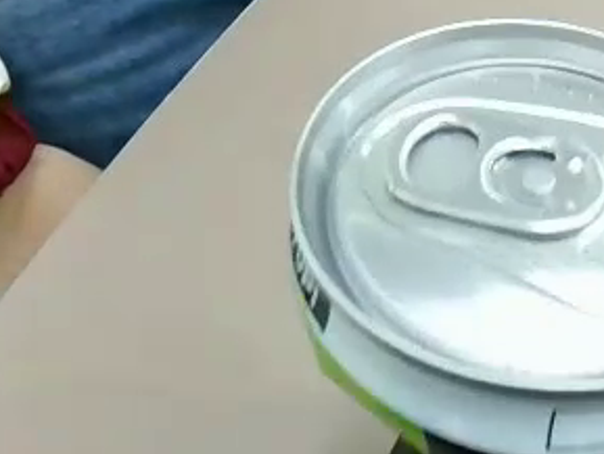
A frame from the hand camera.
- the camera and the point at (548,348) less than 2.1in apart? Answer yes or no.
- No
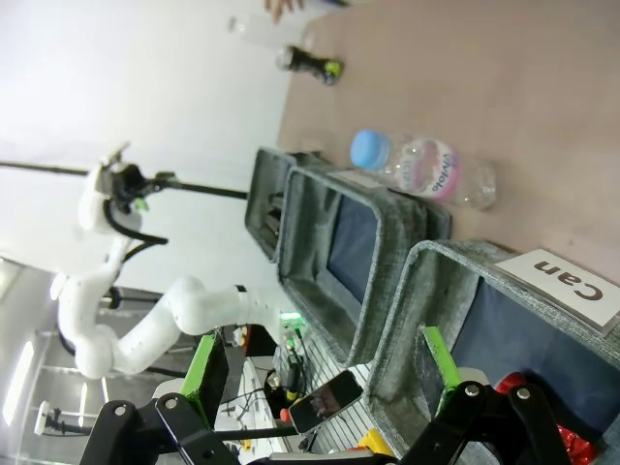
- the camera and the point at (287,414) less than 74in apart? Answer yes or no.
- Yes
